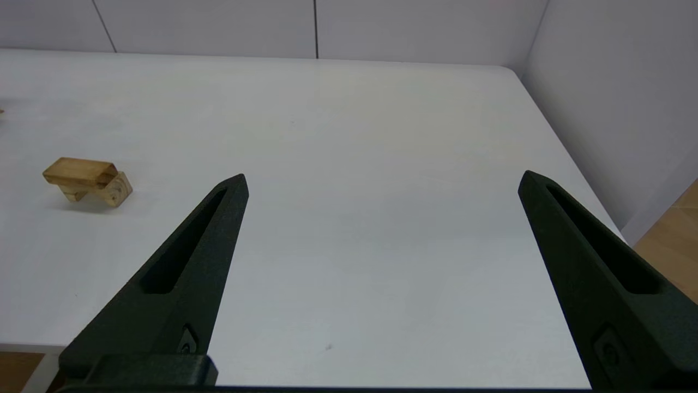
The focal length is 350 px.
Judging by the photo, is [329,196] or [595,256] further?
[329,196]

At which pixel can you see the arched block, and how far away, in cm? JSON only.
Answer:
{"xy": [112, 191], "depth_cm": 36.6}

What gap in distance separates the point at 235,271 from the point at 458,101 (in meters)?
0.43

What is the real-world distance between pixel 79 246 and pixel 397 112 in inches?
16.79

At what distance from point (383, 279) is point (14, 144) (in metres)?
0.51

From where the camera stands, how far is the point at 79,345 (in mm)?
63

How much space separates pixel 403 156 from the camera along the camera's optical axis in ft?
1.48

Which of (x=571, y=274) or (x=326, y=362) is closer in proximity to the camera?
(x=571, y=274)

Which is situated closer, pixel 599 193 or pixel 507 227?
pixel 507 227

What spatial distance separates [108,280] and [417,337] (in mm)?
273

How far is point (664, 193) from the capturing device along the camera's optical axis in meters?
0.36

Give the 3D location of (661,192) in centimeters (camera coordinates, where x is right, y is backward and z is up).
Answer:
(32.5, -36.4, 0.5)

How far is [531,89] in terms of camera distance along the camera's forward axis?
2.057ft

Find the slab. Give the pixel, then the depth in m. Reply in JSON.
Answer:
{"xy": [78, 170], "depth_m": 0.350}

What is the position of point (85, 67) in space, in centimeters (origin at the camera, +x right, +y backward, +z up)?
(-48.7, -64.5, 24.2)

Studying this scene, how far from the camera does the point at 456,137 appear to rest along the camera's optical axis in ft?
1.60

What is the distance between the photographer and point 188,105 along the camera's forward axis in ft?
1.78

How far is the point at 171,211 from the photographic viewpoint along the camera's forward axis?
37.5cm

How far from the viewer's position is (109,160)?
0.44 m
